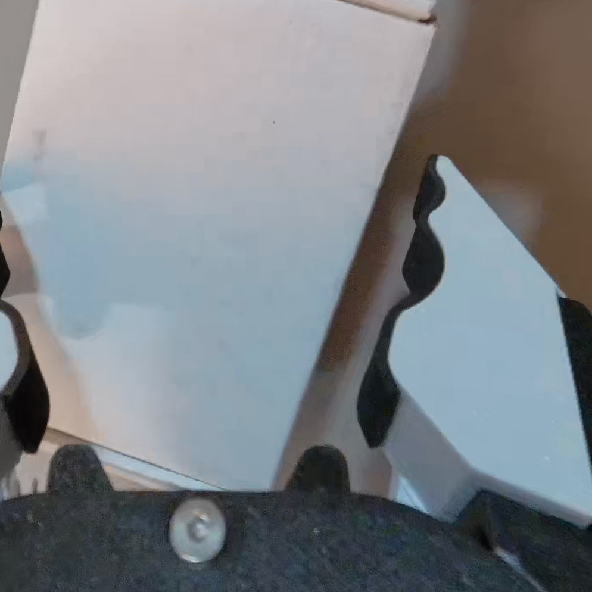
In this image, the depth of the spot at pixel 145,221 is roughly 12.9 cm.
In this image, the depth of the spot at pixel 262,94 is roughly 12.2 cm.
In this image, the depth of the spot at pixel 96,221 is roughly 12.8 cm.
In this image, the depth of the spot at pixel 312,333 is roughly 14.5 cm.
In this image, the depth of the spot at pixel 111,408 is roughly 14.6 cm.
